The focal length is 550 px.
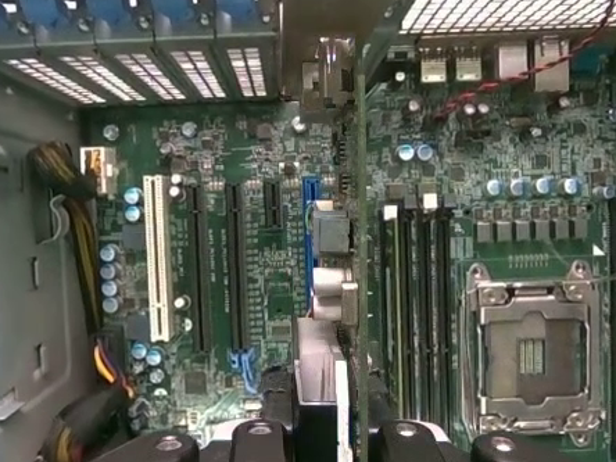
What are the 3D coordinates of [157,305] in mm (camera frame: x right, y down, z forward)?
(-77, 38, 277)

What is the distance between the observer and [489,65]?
0.278 meters

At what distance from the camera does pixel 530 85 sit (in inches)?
10.63

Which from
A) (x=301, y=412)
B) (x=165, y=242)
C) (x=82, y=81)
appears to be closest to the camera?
(x=301, y=412)

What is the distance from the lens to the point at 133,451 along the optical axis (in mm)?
98

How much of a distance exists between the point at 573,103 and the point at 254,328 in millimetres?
209

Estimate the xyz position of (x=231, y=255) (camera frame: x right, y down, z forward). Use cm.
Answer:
(-4.1, 1.3, 28.8)

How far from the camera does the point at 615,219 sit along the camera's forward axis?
0.293 metres

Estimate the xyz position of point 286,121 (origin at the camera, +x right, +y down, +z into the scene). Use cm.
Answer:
(-1.2, -5.8, 29.1)

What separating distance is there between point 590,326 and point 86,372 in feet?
0.886

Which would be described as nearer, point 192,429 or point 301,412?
point 301,412

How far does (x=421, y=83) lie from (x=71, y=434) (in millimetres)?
232

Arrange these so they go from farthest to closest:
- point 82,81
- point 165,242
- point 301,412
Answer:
point 165,242
point 82,81
point 301,412

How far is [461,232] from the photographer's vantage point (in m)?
0.295

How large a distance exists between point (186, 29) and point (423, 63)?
138mm

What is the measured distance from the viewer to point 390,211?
0.274 meters

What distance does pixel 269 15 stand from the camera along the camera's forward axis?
180mm

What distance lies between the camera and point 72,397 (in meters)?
0.264

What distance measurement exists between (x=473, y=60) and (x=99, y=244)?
21.6 cm

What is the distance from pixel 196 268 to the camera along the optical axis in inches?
11.22

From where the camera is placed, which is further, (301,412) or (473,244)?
(473,244)

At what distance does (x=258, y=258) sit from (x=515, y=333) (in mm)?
143
